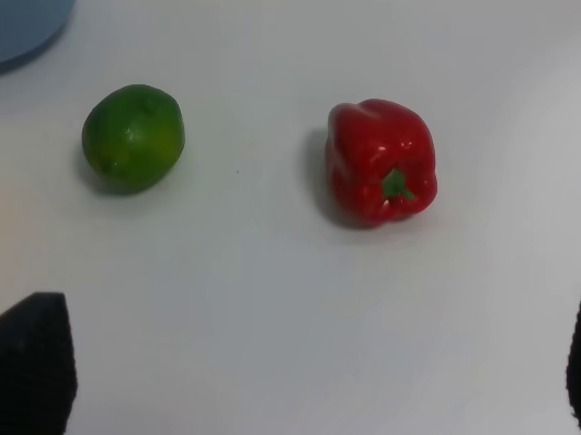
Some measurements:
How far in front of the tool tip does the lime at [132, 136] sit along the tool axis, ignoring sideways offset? 32.0 cm.
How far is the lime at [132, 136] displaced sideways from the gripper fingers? 12.1 cm to the left.
